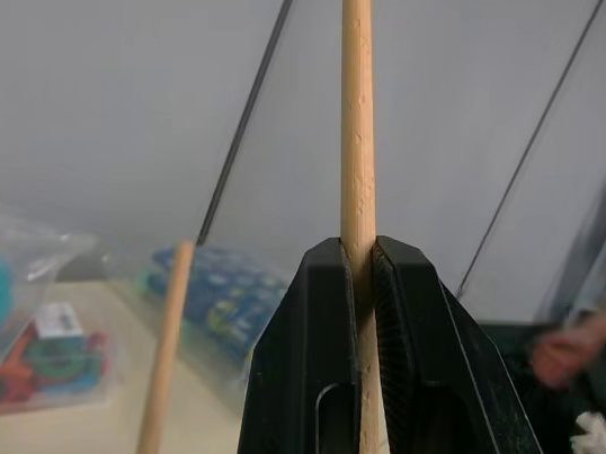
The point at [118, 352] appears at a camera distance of 0.477 m.
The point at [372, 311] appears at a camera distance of 0.091 m.
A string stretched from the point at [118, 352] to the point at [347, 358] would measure 0.477 m.
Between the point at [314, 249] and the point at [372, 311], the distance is 0.017 m.
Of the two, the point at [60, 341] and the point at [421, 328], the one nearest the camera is the point at [421, 328].
